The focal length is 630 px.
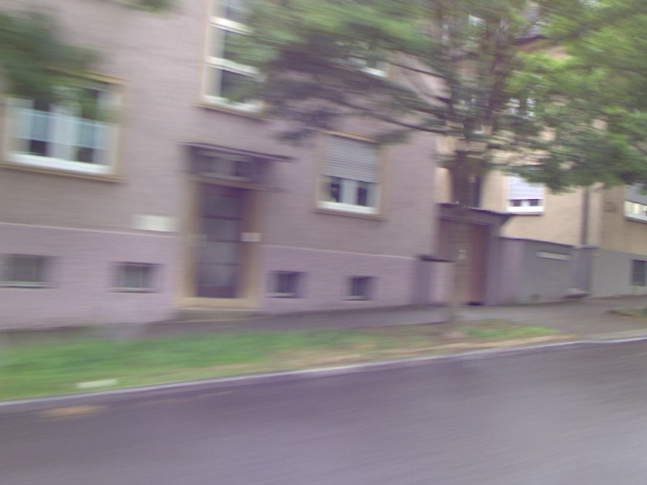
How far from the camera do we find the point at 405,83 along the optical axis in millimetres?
9125

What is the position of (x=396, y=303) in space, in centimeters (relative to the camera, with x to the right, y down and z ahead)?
(164, 131, 1432)

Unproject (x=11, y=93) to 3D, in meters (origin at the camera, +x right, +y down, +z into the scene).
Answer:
(-4.10, -1.88, 8.17)

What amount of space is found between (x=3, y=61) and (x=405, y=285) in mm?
10184

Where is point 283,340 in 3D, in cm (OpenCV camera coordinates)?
(-57, 133, 897)

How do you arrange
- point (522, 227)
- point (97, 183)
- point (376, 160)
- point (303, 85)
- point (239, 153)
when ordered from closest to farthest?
point (303, 85), point (97, 183), point (239, 153), point (376, 160), point (522, 227)

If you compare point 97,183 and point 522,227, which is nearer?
point 97,183

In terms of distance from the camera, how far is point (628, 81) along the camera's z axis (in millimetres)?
11634

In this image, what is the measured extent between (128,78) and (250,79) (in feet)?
9.29

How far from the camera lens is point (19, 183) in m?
10.0

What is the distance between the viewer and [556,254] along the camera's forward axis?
17.4 meters

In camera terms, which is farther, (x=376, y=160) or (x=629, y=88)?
(x=376, y=160)

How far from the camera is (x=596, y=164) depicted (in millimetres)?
11953

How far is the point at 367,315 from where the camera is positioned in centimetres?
1255

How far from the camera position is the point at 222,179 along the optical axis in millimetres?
12112

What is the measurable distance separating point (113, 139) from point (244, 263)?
3402 mm

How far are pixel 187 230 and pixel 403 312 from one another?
15.2 ft

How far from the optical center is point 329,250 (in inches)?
538

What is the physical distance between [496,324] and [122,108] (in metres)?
7.51

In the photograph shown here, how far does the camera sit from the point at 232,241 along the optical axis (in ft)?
43.6

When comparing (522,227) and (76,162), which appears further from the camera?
(522,227)

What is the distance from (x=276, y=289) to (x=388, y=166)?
3.85 metres

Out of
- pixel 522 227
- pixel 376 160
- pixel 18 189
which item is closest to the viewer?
pixel 18 189
